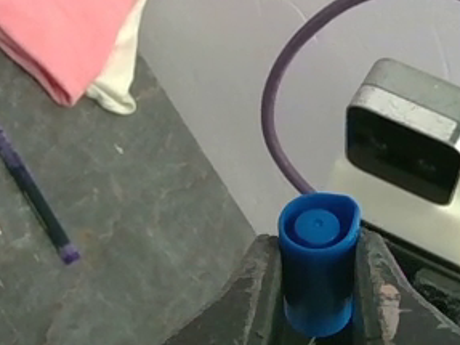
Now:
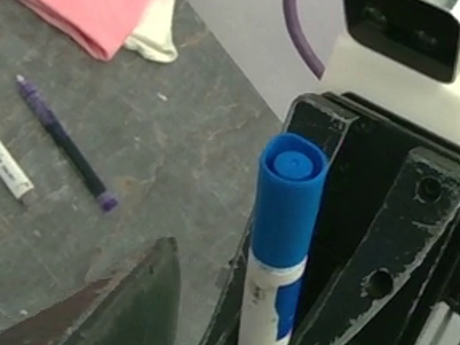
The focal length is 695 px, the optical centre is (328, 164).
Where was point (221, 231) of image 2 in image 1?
[174, 294]
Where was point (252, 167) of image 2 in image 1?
[200, 229]
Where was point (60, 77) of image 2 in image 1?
[23, 119]
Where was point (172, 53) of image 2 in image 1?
[130, 106]
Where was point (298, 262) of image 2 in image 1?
moved
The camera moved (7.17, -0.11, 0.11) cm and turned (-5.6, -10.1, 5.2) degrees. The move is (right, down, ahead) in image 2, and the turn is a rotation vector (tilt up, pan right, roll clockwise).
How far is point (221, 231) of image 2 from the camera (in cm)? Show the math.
Same point in image 1: (174, 294)
Lens distortion: small
Without the rotation = (174, 294) rotated by (5.6, 10.1, -5.2) degrees = (309, 230)
Parallax in x = 309 - 221 = 88 px
Pixels from centre = 309 - 328 = -19 px
Depth = (focal length * move right - pixels from centre * move ahead) / parallax = (695 * 7.17 - (-19) * 0.11) / 88 = (4983.15 - (-2.09)) / 88 = 4985.24 / 88 = 56.7 cm
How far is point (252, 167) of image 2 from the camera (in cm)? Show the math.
Same point in image 1: (200, 229)
Lens distortion: small
Without the rotation = (200, 229) rotated by (5.6, 10.1, -5.2) degrees = (327, 166)
Parallax in x = 327 - 252 = 75 px
Pixels from centre = 327 - 328 = -1 px
Depth = (focal length * move right - pixels from centre * move ahead) / parallax = (695 * 7.17 - (-1) * 0.11) / 75 = (4983.15 - (-0.11)) / 75 = 4983.26 / 75 = 66.4 cm
